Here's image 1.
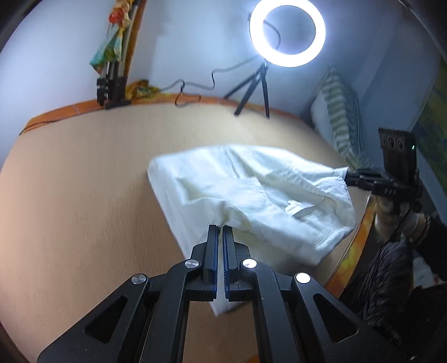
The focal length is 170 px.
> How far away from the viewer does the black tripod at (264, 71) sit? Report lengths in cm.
45.8cm
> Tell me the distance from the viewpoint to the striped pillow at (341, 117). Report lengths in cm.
69.9cm
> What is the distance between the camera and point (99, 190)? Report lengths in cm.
16.6cm
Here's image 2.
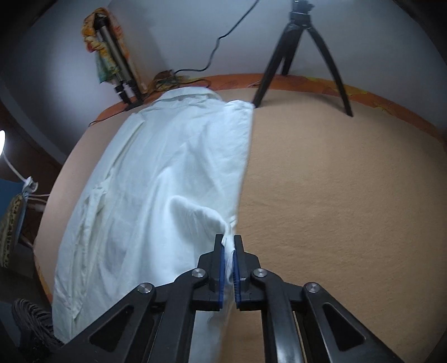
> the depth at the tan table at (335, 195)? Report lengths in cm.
15.6cm
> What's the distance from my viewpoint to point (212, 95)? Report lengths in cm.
26.9cm
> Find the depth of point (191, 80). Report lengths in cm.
36.1cm
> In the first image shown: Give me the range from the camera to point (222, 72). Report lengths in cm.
50.2cm
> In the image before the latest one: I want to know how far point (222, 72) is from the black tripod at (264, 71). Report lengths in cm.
14.5cm
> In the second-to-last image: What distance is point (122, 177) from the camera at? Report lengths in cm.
19.1cm
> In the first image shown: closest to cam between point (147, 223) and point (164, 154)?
point (147, 223)
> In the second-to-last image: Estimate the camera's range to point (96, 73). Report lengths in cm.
29.9cm
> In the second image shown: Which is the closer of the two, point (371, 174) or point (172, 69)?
point (371, 174)
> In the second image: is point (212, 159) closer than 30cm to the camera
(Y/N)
Y
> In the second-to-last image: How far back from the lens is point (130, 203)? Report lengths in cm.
16.9cm
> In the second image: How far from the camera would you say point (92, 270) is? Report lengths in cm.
16.5cm
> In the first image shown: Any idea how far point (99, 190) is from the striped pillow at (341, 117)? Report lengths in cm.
102.7cm
